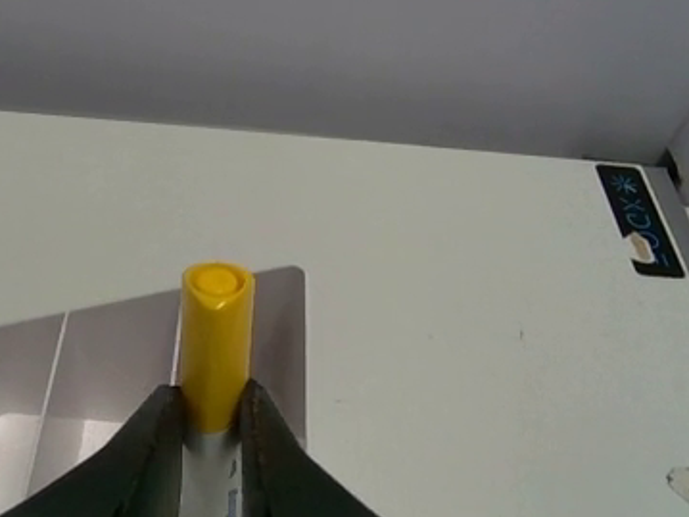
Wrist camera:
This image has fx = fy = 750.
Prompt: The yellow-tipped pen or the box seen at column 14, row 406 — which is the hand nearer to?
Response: Closer one's the yellow-tipped pen.

